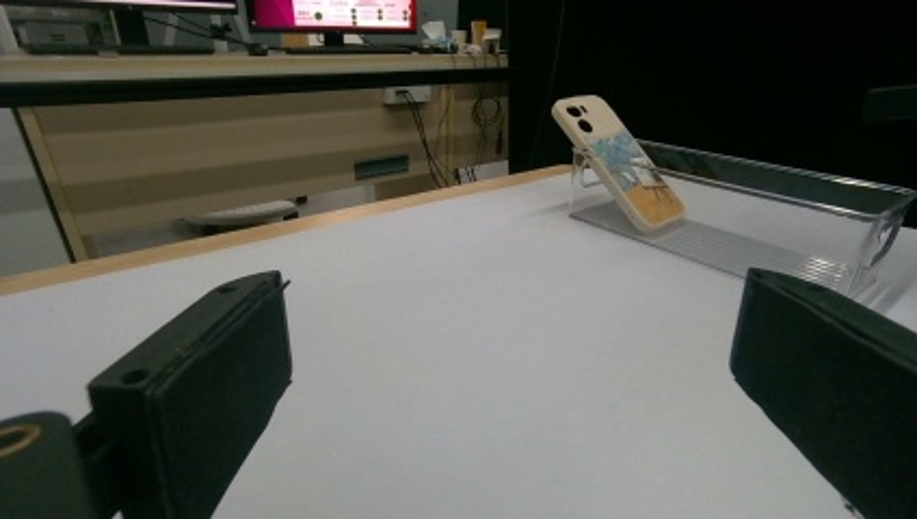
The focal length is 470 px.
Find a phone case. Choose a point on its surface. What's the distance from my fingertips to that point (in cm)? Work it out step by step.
Where the fingertips would meet: pixel (499, 290), depth: about 11.4 cm
Phone case: pixel (652, 204), depth: about 45.9 cm
Ahead = object depth - fingertip depth = 45.9 - 11.4 = 34.5 cm
Right of the fingertips: about 17.9 cm
Down from the fingertips: about -6.1 cm
Total distance = sqrt(ahead^2 + right^2 + down^2) = sqrt(34.5^2 + 17.9^2 + (-6.1)^2) = 39.3 cm
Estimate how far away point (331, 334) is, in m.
0.302
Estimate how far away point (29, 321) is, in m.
0.312
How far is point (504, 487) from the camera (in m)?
0.198
